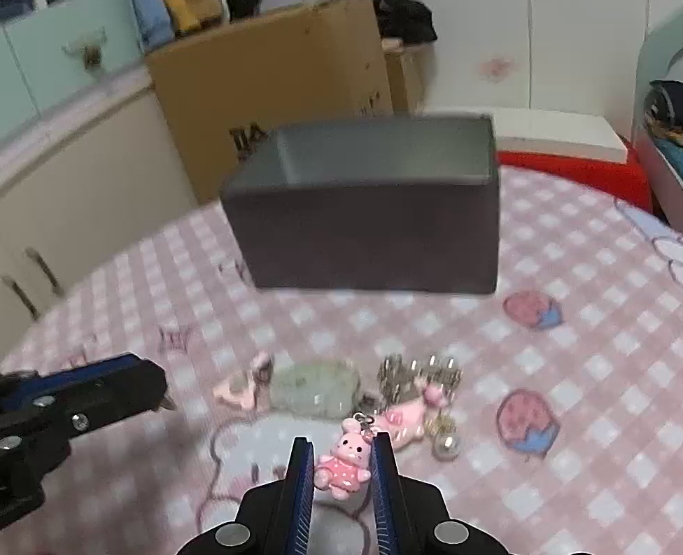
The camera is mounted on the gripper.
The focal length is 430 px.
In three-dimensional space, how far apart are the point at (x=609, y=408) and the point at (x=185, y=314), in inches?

9.5 inches

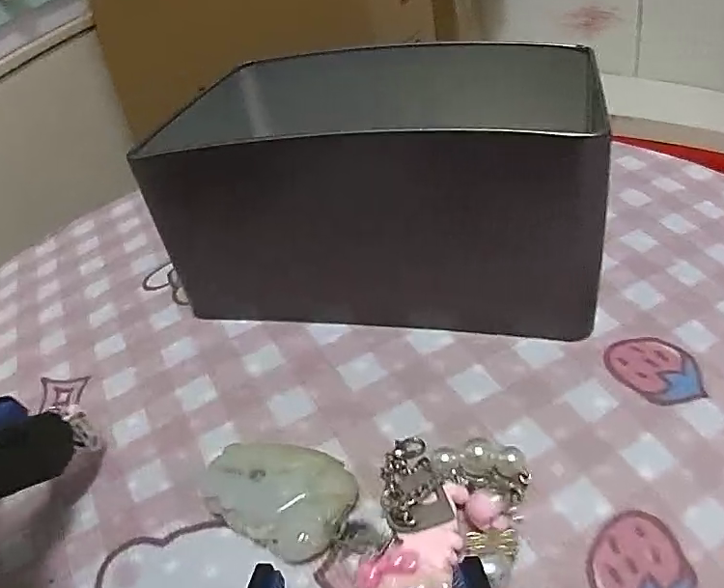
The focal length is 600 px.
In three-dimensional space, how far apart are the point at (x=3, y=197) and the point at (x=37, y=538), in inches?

30.3 inches

